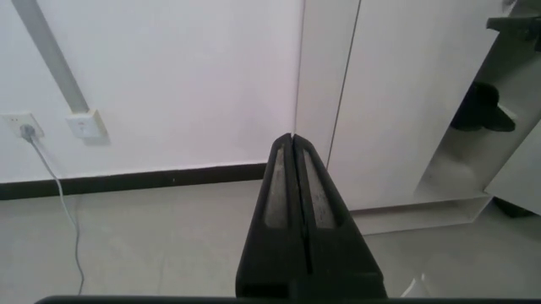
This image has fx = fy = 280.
farther of point (457,68) and point (285,48) = point (285,48)
estimated depth of point (46,198) (cm) = 80
sensor-to-point (356,111) distance (cm) = 47
Euclidean distance point (46,198) to point (91,130) (cm) = 31
point (521,161) observed depth (cm) = 63
